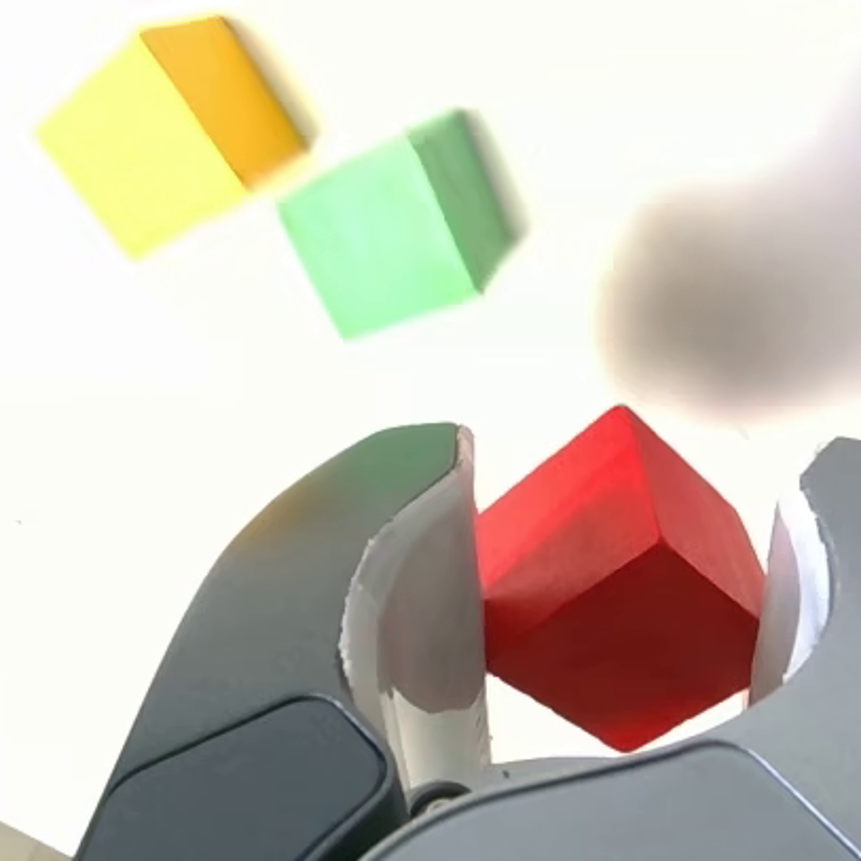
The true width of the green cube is 4 cm.
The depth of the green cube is 19 cm.
